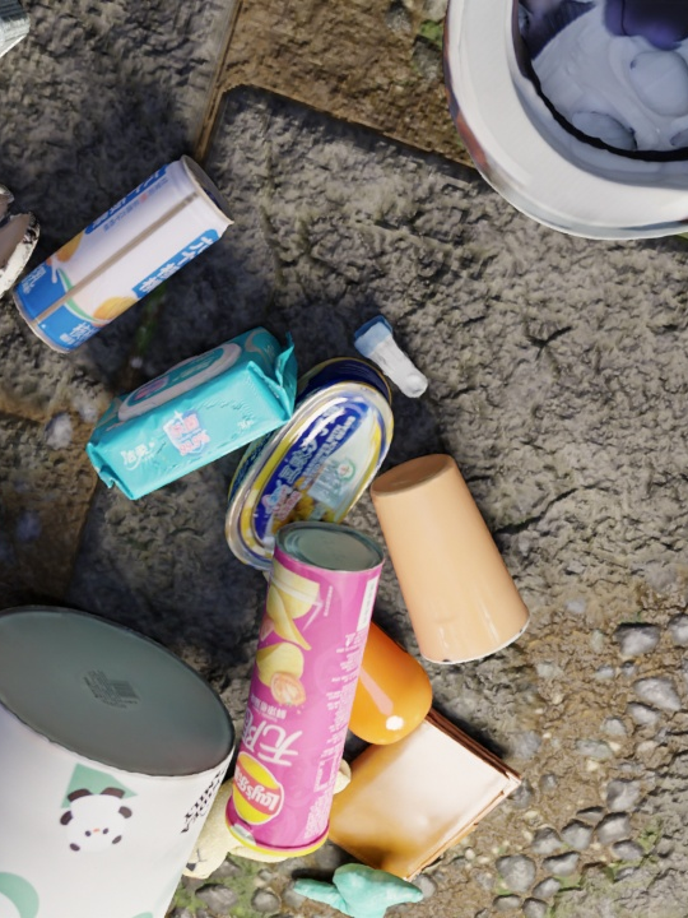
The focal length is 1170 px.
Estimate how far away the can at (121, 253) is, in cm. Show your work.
Opposite edges: (29, 328), (214, 185)
Actual size across the view ≈ 14.2 cm
Apparent size = √((214 - 29)² + (328 - 185)²) = 234 px
Distance from the camera = focal length · actual size / apparent size = 1170 · 14.2 / 234 = 71.0 cm
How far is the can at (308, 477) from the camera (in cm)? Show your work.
Opposite edges: (380, 370), (234, 557)
Actual size across the view ≈ 15.4 cm
Apparent size = √((380 - 234)² + (557 - 370)²) = 237 px
Distance from the camera = focal length · actual size / apparent size = 1170 · 15.4 / 237 = 76.0 cm
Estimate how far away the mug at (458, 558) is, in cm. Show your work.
Opposite edges: (416, 458), (483, 658)
Actual size across the view ≈ 14.0 cm
Apparent size = √((483 - 416)² + (658 - 458)²) = 211 px
Distance from the camera = focal length · actual size / apparent size = 1170 · 14.0 / 211 = 77.6 cm
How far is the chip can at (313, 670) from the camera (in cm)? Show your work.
Opposite edges: (334, 524), (268, 856)
Actual size across the view ≈ 21.8 cm
Apparent size = √((334 - 268)² + (856 - 524)²) = 338 px
Distance from the camera = focal length · actual size / apparent size = 1170 · 21.8 / 338 = 75.5 cm
